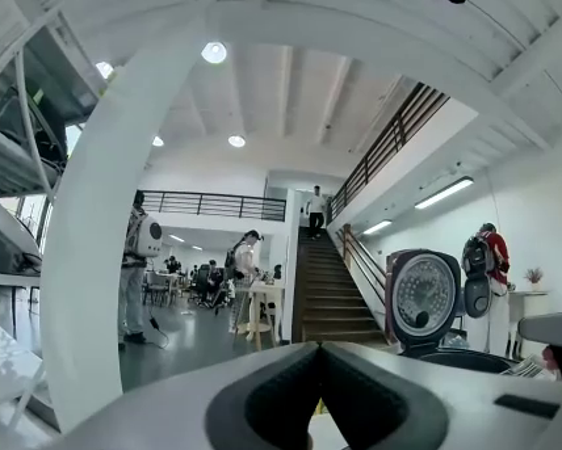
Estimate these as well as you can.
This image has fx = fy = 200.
If I drew a straight line from pixel x=259, y=215 to the cooker located at x=423, y=294, how long would it be?
Approx. 5.89 m.
How far away does the cooker located at x=423, y=294 sit from the point where this was shot?
Approx. 0.44 m.
Would pixel x=265, y=214 be farther from the viewpoint than pixel x=301, y=295?
Yes.
For pixel x=205, y=167 and pixel x=343, y=64, which is farther from the camera?
Pixel x=205, y=167.
Between pixel x=205, y=167 and pixel x=318, y=76, how far is it?
Approx. 4.34 m.
Range to pixel x=453, y=263?
Approx. 0.43 m.
Which of these two is further from the camera: pixel x=318, y=76, pixel x=259, y=215?
Pixel x=259, y=215.
Could you tell me how far apart pixel x=301, y=295 and pixel x=265, y=214 really are?
Approx. 4.06 m.
